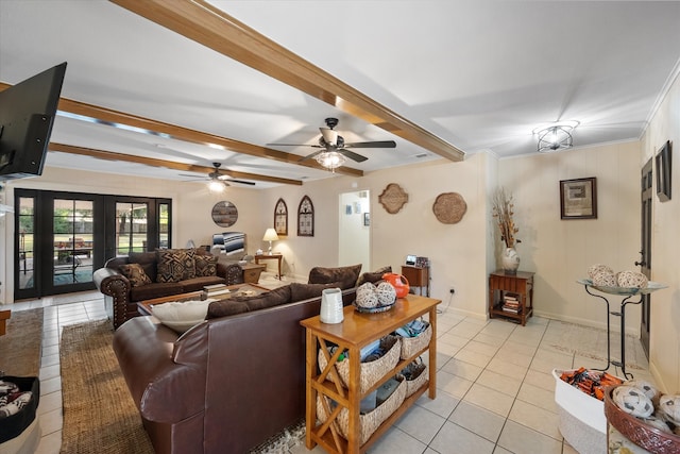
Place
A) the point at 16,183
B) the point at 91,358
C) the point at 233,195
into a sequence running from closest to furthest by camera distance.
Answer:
the point at 91,358 → the point at 16,183 → the point at 233,195

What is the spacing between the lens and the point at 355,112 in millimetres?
2322

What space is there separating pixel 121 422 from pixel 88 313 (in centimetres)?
316

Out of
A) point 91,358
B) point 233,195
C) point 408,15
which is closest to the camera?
point 408,15

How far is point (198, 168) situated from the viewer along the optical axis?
190 inches

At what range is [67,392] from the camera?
2.13 m

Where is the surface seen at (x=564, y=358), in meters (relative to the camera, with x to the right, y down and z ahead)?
(2.17, 1.27, 2.70)

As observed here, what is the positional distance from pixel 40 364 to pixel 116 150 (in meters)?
2.65

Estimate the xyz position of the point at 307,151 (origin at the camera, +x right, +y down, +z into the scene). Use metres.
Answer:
(-0.45, -1.05, 3.89)

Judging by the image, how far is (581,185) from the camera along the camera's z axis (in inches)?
137

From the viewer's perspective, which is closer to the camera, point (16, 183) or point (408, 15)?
point (408, 15)

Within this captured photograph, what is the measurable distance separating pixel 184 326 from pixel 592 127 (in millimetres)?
4070

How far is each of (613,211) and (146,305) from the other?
5534 mm

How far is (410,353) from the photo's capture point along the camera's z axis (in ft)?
6.02

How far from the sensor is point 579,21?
4.68 ft

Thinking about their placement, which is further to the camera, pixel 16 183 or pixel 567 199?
pixel 16 183

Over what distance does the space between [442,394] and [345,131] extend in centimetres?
262

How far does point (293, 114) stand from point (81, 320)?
398cm

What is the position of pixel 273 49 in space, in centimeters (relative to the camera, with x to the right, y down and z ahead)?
(-38, -101, 158)

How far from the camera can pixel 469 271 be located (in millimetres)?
3916

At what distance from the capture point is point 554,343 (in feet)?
9.90

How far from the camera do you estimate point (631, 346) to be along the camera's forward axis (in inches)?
116

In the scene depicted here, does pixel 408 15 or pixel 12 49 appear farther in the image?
pixel 12 49
